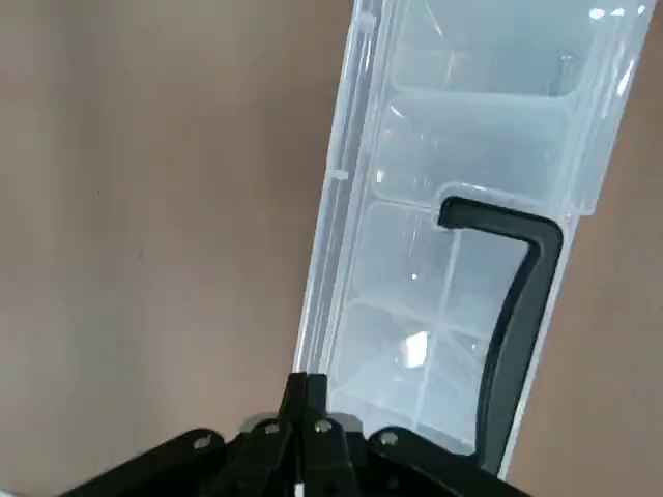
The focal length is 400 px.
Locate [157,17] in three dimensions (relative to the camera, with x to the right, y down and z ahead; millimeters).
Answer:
(-179, -239, 407)

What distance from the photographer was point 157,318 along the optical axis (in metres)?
0.446

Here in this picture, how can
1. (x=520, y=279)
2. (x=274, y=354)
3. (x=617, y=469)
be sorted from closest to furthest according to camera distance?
(x=520, y=279) → (x=617, y=469) → (x=274, y=354)

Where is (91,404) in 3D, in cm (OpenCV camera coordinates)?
(-31.7, 20.3, 52.3)

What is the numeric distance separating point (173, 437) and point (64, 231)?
29.7 centimetres

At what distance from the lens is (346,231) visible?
249 millimetres

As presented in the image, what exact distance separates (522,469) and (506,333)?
160 millimetres

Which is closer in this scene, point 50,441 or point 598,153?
point 598,153

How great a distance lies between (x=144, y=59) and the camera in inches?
16.58

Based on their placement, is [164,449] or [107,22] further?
[107,22]

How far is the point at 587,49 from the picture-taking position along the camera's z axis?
228 mm

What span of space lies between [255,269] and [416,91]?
8.43 inches

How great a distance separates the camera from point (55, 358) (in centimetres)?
55.3

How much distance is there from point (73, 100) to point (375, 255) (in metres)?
0.456

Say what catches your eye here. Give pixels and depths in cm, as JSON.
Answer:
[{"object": "black handle", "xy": [518, 310], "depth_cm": 17.5}]

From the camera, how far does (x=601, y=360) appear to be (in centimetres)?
24.8

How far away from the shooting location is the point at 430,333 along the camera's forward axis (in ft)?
0.772

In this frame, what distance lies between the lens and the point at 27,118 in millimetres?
534
